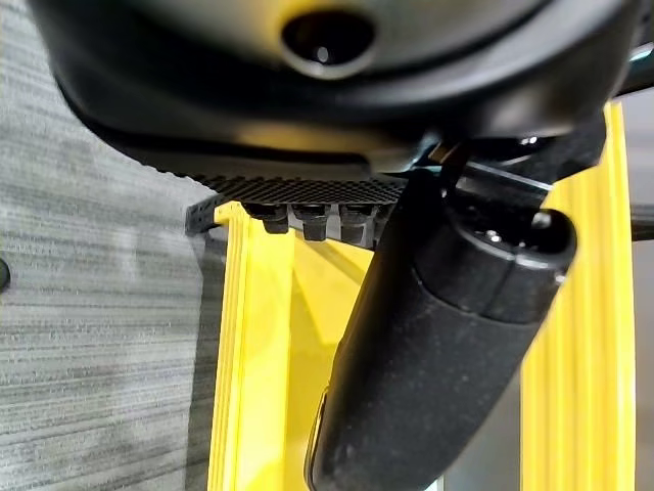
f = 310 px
The distance between the camera and the surface at (633, 453) comes out to seven inches.
The surface at (4, 372) appears at a camera distance of fifteen inches.
The distance between the lens and the surface at (406, 302) is three inches.
The distance between the lens and the surface at (314, 456) is four inches.
Along the camera's viewing axis, the surface at (75, 385) is seventeen inches out.
Depth comparison of the surface at (477, 298) and the surface at (544, 458): the farther is the surface at (544, 458).
The real-world distance between the surface at (4, 372) and the surface at (314, 456) is approximately twenty-one inches.
